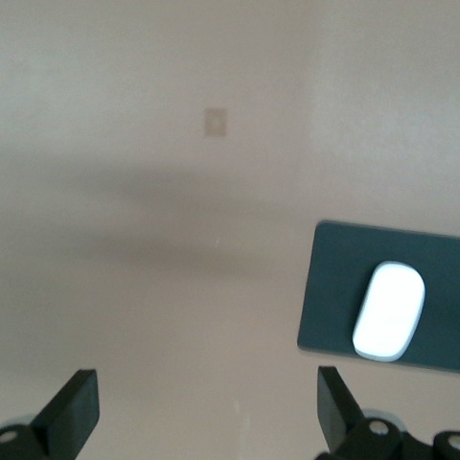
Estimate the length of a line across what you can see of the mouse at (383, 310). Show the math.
True span ≈ 6.3 cm
Edge pixels: (362, 303), (417, 321)
Span in the image = √((417 - 362)² + (321 - 303)²) = 58 px
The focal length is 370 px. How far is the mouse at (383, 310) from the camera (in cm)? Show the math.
Depth = focal length × true span / span in the image = 370 × 6.3 / 58 = 40.2 cm
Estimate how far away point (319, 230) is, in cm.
41.5
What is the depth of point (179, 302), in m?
0.449
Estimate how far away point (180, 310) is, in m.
0.452
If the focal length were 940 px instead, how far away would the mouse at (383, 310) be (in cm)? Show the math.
Depth = focal length × true span / span in the image = 940 × 6.3 / 58 = 102.1 cm
